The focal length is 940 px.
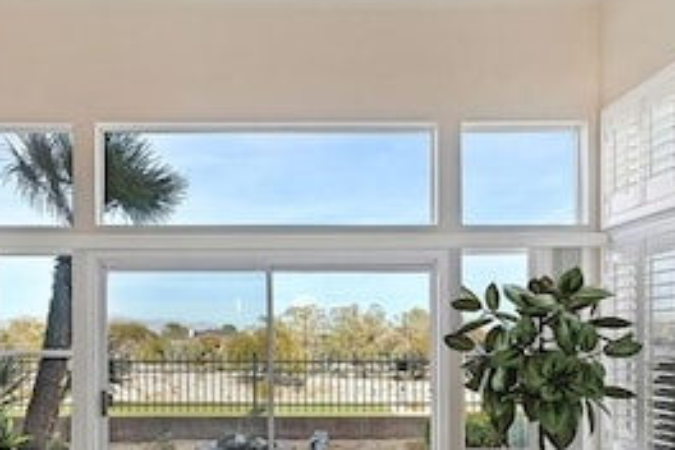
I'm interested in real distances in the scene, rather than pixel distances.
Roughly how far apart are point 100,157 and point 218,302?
1457 millimetres

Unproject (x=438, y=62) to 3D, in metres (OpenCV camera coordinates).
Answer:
(0.76, -1.22, 7.55)

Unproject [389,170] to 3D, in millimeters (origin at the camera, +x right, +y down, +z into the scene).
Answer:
(396, -413, 7549)

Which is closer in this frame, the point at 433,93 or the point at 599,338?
the point at 599,338

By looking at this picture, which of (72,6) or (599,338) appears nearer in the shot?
(599,338)

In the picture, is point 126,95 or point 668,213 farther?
point 126,95

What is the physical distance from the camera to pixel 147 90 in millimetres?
7336

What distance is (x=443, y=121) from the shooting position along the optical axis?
7513 millimetres

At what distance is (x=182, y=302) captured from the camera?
730 centimetres

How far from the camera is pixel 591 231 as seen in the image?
738cm

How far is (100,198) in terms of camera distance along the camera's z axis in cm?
729

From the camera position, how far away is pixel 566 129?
25.3ft

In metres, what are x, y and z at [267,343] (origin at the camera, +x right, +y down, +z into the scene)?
(-0.55, 0.93, 7.28)

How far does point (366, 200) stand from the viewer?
749 centimetres

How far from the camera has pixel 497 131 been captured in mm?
7650

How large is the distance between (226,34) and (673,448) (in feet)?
14.3

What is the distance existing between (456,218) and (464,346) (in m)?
1.48

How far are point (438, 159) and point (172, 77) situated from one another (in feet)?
7.04

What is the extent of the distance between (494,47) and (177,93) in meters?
2.46

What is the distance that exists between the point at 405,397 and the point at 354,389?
404mm

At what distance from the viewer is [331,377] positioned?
23.9 ft
